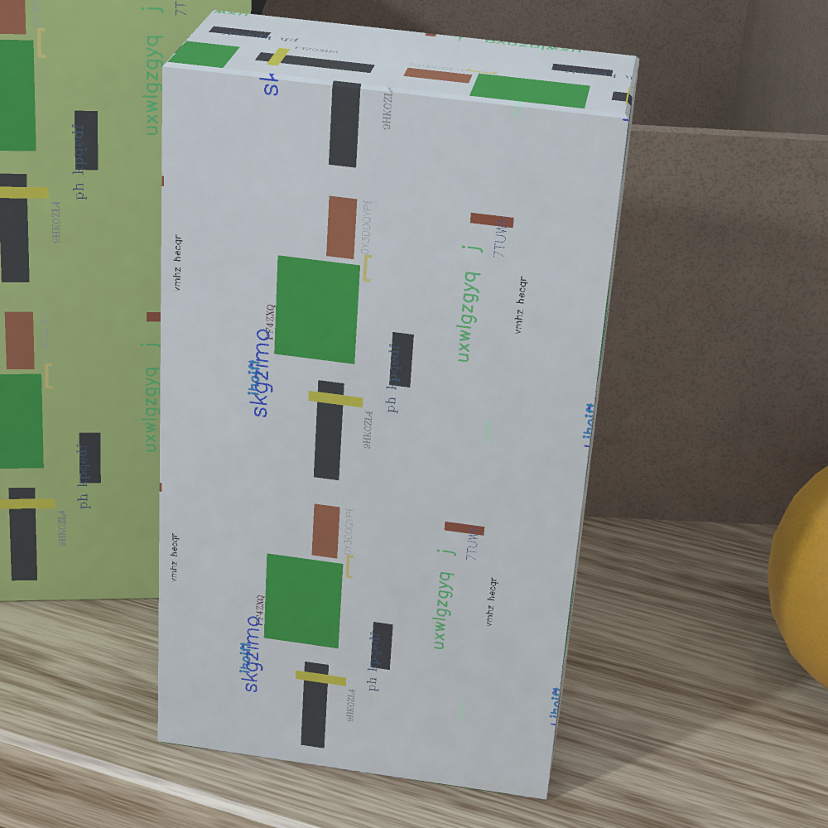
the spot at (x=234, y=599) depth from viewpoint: 45 centimetres
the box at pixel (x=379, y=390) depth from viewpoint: 42 centimetres
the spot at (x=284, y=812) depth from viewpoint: 46 centimetres
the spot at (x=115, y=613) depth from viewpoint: 52 centimetres
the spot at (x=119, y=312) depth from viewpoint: 49 centimetres
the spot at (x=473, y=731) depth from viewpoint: 46 centimetres
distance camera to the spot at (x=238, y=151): 40 centimetres
